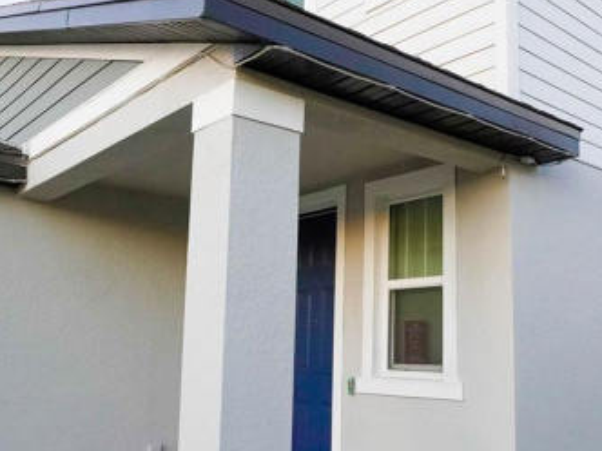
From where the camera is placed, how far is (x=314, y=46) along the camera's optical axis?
8.93ft

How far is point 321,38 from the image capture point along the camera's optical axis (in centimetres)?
275

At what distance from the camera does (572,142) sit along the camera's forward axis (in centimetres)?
382

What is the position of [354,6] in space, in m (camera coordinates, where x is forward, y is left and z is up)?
(5.38, -0.47, 1.77)

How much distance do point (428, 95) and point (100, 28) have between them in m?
1.60

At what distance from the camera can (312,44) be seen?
2.72 metres

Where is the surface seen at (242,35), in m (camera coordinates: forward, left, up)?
(2.66, 0.20, 0.74)

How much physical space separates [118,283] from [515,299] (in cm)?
312

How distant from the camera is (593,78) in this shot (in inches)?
181

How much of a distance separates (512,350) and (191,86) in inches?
86.3

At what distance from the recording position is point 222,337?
8.47 ft

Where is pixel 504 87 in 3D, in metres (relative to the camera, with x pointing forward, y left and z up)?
(3.88, -1.25, 0.84)

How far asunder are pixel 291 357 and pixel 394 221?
7.22 ft

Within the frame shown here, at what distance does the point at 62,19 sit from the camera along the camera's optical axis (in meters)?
3.68

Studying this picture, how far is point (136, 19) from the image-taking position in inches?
114

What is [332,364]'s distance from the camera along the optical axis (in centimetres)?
507
